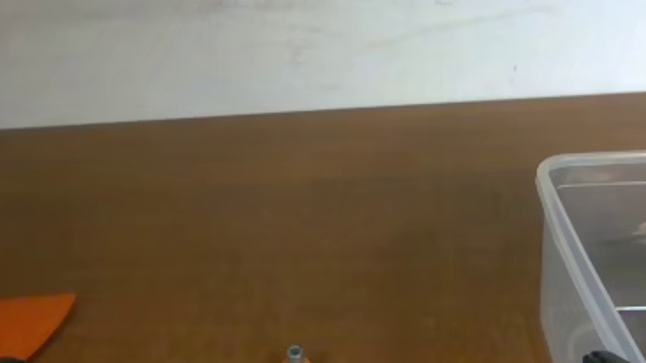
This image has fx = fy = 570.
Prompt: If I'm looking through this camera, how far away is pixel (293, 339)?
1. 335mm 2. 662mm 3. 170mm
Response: 1

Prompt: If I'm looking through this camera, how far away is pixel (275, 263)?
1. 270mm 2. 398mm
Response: 2

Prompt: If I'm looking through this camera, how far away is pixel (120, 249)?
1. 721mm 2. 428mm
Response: 2

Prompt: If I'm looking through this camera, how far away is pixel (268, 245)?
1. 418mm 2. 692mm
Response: 1

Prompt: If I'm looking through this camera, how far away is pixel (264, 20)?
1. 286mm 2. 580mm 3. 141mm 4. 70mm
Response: 2

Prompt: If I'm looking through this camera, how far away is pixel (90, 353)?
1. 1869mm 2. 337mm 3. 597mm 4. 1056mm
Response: 2

